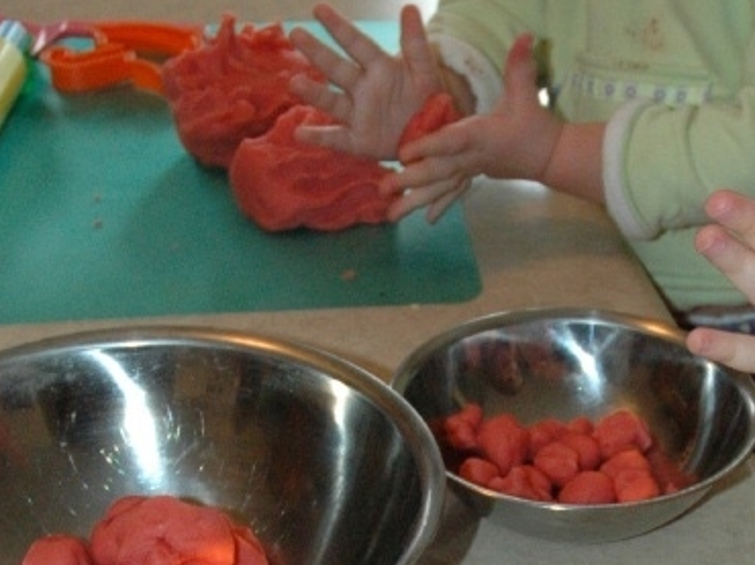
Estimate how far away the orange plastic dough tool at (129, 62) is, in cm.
130.4
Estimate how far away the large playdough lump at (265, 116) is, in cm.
109.8
